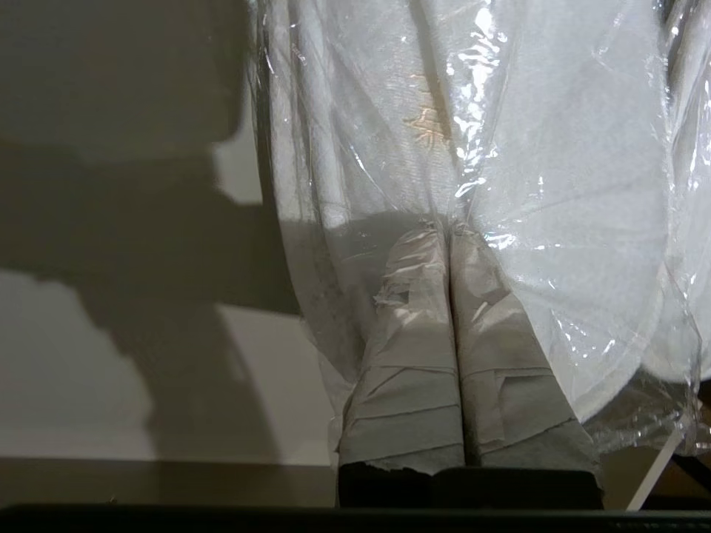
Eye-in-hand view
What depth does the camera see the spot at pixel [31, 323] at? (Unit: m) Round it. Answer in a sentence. Measured from the camera, the spot at pixel [31, 323] is 0.34 m away.
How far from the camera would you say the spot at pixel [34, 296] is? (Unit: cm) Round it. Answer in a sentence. The spot at pixel [34, 296] sits 33 cm from the camera.
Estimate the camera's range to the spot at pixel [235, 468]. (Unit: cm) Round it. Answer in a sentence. The spot at pixel [235, 468] appears at a camera distance of 43 cm.
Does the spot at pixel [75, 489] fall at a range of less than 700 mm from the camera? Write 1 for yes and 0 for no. 1
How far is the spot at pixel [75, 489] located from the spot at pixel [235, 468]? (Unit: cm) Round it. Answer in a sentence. The distance separating the spot at pixel [75, 489] and the spot at pixel [235, 468] is roughly 12 cm.
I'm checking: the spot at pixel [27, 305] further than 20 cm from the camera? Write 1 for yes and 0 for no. 1
